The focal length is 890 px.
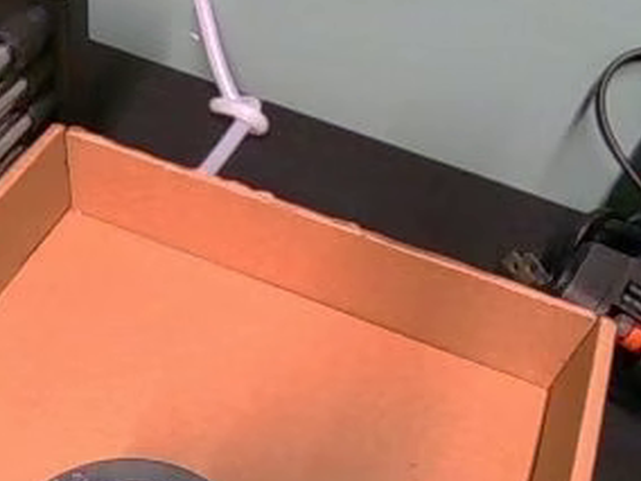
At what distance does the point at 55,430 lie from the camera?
26.9 centimetres

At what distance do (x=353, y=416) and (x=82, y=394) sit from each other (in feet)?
0.290

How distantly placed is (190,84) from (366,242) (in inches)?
5.87

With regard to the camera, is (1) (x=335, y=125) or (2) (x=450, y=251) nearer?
(2) (x=450, y=251)

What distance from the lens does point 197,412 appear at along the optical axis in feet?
0.925

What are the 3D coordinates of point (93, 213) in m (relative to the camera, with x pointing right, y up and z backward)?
(-0.087, 0.010, -0.335)

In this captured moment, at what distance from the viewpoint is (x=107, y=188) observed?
32.4 centimetres

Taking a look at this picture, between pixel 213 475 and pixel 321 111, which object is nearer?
pixel 213 475

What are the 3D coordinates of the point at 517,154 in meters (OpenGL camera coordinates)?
(0.080, 0.035, -0.383)

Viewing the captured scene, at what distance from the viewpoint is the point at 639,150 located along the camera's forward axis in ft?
1.180

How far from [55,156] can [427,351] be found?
0.487 ft

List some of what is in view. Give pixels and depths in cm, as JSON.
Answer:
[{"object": "brown box", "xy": [231, 371], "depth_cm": 29.6}]

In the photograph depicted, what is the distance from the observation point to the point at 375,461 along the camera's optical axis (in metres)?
0.279

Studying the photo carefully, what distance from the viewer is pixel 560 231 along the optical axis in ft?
1.207

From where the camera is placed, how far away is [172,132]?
0.379m

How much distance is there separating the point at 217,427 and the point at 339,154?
148mm

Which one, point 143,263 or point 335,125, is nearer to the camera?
point 143,263

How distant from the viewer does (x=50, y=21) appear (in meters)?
0.293
